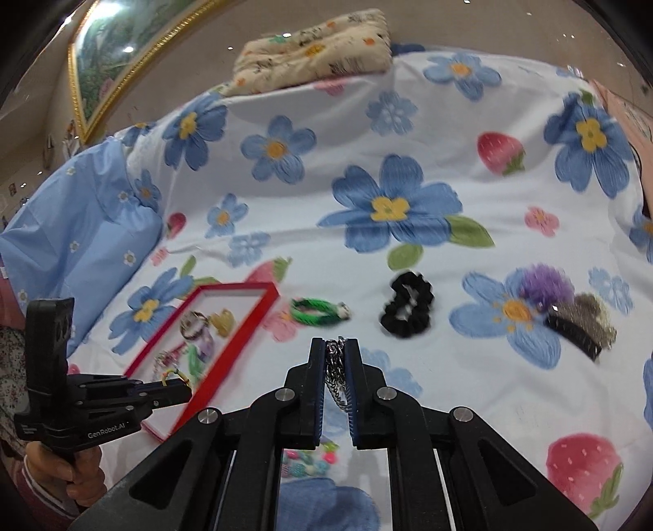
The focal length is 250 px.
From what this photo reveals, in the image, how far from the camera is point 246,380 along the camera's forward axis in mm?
277

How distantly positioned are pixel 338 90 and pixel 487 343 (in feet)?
1.78

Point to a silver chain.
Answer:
(335, 367)

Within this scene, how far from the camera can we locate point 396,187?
49.1cm

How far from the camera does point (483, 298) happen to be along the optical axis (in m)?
0.27

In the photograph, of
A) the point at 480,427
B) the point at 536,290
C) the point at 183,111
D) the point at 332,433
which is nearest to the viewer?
the point at 480,427

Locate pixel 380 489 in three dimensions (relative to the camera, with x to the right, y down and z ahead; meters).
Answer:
(0.039, 0.164, 0.145)

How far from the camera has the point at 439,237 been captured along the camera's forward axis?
1.280 feet

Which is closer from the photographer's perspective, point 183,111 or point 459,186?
point 459,186

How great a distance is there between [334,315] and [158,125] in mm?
967

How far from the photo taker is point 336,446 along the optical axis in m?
0.19

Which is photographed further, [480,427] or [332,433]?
[332,433]

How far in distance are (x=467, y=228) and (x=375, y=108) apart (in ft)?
1.05

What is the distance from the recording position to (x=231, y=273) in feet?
1.68

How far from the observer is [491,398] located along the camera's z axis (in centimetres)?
17.9

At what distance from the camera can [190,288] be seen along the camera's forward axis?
494 millimetres

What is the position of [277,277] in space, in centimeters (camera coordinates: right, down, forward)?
(-9.4, -0.6, 42.9)

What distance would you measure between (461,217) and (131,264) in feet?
2.95
